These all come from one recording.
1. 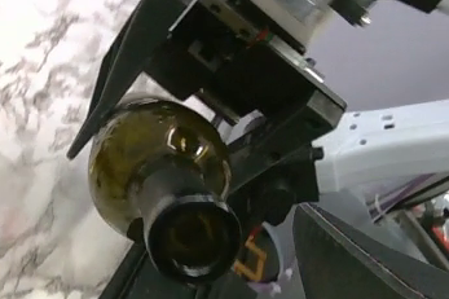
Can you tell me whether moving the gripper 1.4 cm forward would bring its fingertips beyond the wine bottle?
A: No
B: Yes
A
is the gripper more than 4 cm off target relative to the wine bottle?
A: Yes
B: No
B
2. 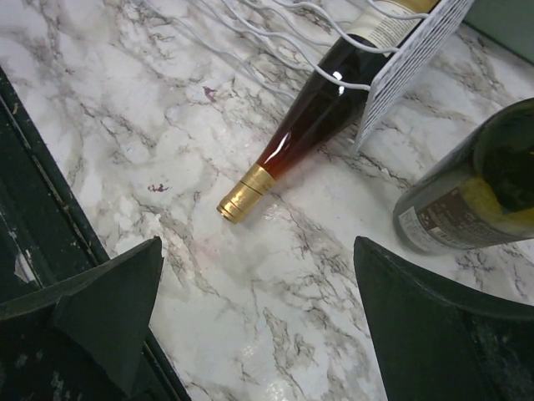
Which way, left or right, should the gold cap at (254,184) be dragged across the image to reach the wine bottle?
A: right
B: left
A
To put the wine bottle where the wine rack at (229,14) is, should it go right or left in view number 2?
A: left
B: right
A
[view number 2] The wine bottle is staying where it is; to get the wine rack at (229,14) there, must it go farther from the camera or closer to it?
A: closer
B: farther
A
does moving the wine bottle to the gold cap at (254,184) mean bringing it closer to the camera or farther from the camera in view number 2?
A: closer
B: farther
B
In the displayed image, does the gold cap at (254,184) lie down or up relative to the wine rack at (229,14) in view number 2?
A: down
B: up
A
